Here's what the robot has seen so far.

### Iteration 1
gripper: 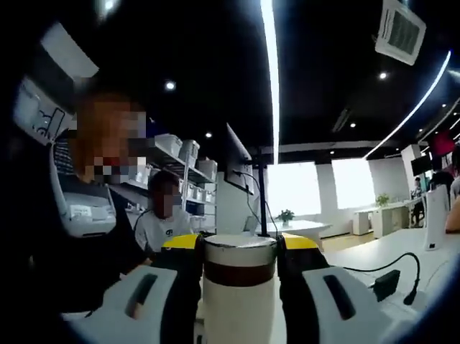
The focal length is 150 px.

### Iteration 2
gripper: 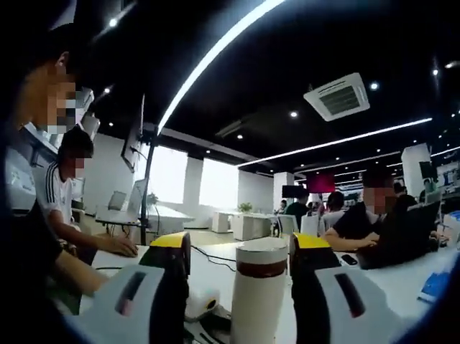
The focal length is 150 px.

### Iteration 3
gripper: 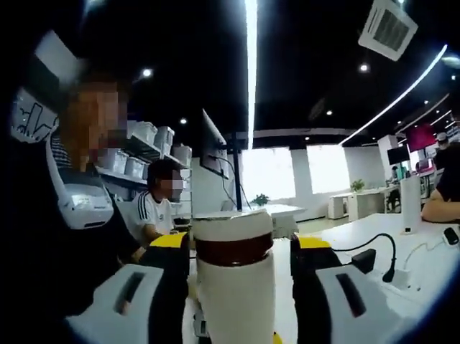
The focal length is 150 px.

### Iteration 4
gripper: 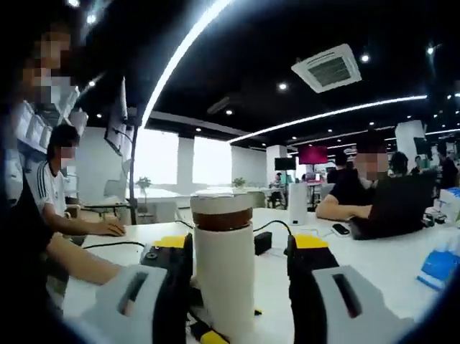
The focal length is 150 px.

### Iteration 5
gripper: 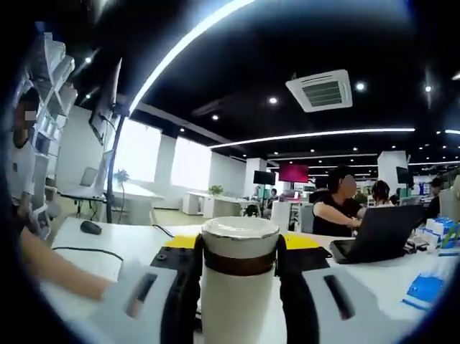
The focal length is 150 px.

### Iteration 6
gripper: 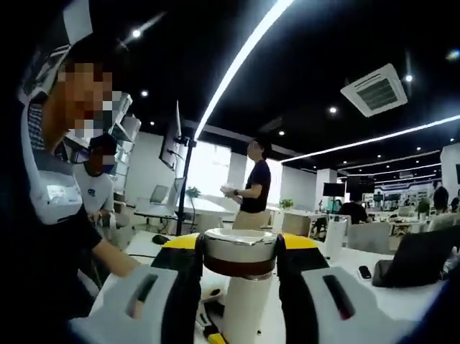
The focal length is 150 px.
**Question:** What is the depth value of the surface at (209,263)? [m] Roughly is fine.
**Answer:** 0.1

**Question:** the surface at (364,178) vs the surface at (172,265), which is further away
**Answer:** surface at (364,178)

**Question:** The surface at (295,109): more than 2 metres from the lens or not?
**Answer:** Yes.

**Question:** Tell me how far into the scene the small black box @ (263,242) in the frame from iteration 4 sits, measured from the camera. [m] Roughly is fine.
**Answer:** 0.4

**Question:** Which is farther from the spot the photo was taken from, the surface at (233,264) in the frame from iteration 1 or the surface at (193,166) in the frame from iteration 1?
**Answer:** surface at (193,166) in the frame from iteration 1

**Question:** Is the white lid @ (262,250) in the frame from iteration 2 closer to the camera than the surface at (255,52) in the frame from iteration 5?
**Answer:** Yes.

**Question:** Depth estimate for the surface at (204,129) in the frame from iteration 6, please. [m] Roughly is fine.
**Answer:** 4.3

